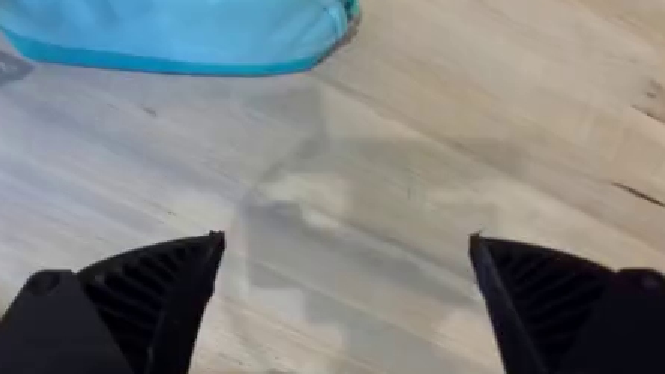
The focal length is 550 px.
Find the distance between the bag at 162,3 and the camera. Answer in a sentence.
The distance from the camera to the bag at 162,3 is 32.5 centimeters.
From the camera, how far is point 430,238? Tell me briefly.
The distance from the camera to point 430,238 is 43.1 centimeters.
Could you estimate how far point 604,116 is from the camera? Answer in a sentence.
From where the picture was taken, point 604,116 is about 43.1 centimeters away.
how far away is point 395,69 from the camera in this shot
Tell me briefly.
Along the camera's viewing axis, point 395,69 is 41.8 centimeters out.
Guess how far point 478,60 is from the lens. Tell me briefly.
Measured from the camera, point 478,60 is 42.1 centimeters away.
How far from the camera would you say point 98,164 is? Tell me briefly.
Looking through the camera, point 98,164 is about 41.0 centimeters away.
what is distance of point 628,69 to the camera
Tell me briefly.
The scene depth at point 628,69 is 42.9 centimeters.
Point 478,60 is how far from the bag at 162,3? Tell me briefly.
The bag at 162,3 and point 478,60 are 23.2 centimeters apart.
